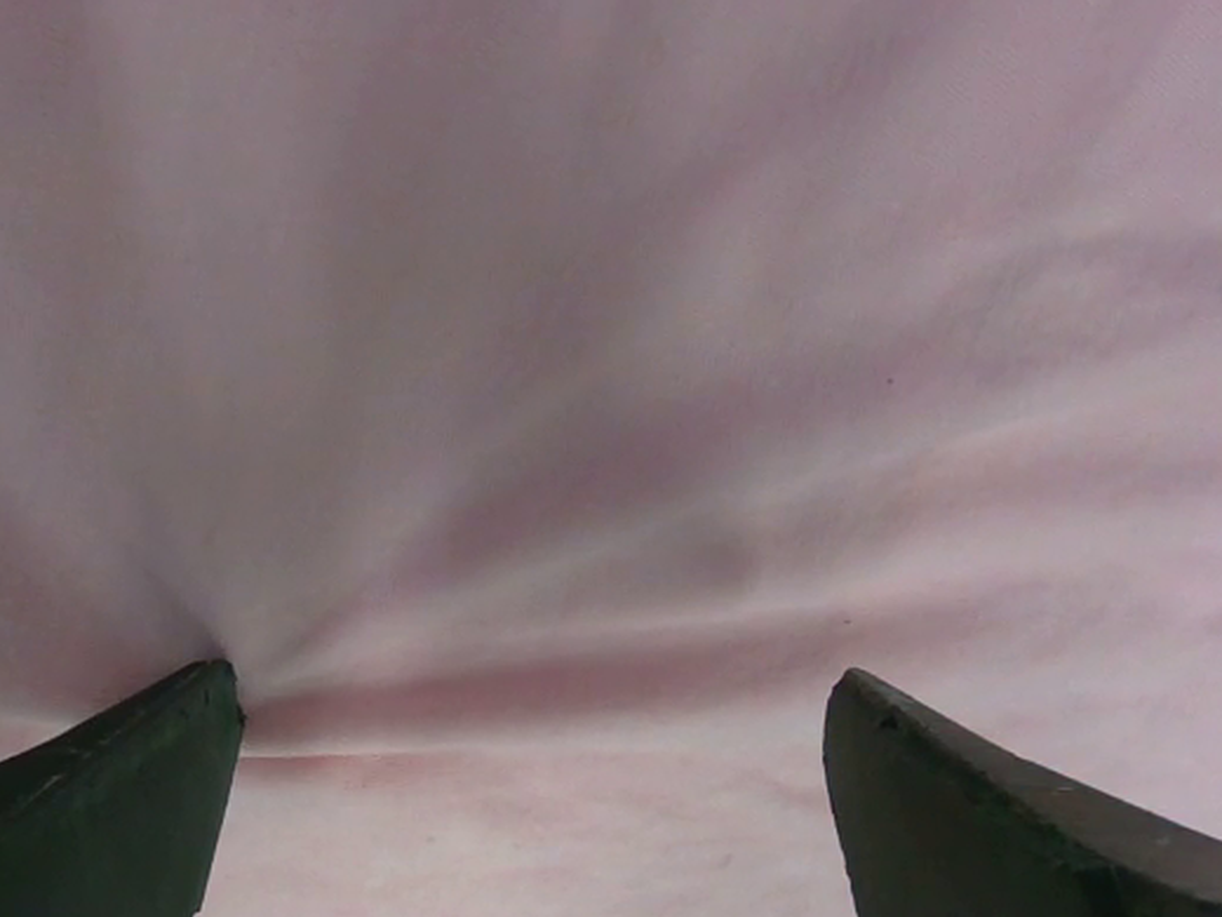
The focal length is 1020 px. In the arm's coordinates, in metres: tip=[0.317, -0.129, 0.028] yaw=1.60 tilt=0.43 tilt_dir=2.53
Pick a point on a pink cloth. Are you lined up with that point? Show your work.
Pink cloth: pixel (574, 365)
Spot straight below the gripper: (498, 646)
Gap right in the image ≈ 0.010 m
Gap up in the image ≈ 0.046 m
Image right, in the arm's axes = (cos(yaw), sin(yaw)) = (cos(1.60), sin(1.60)) = (-0.029, 1.000)
Image up, in the arm's axes = (-sin(yaw), cos(yaw)) = (-1.000, -0.029)
Move = gap right · image right + gap up · image up = 0.010 · (-0.029, 1.000) + 0.046 · (-1.000, -0.029) = (-0.046, 0.009) m
Target = tip + move = (0.317, -0.129) + (-0.046, 0.009) = (0.271, -0.120) m
Length of the move = √((-0.046)² + 0.009²) = 0.047 m
Lined up (within 0.02 m)? 0.047 ≥ 0.02, so no
